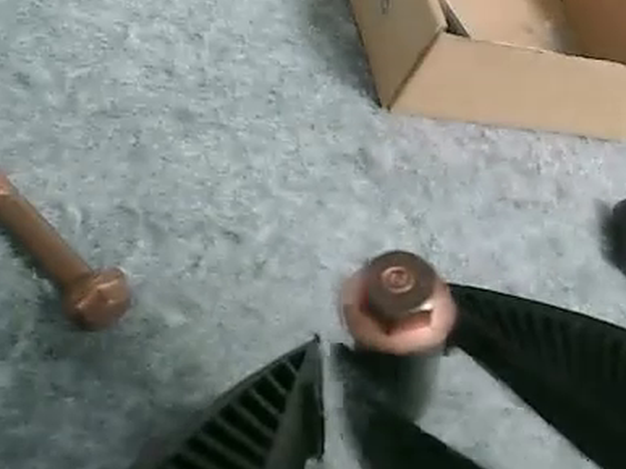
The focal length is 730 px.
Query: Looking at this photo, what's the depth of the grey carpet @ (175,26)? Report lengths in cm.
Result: 29.7cm.
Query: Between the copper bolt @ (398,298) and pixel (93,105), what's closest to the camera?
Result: The copper bolt @ (398,298).
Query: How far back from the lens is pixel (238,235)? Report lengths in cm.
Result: 25.6cm.
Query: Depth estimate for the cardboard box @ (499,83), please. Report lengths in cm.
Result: 31.1cm.
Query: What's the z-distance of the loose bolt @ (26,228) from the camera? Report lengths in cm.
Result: 22.1cm.
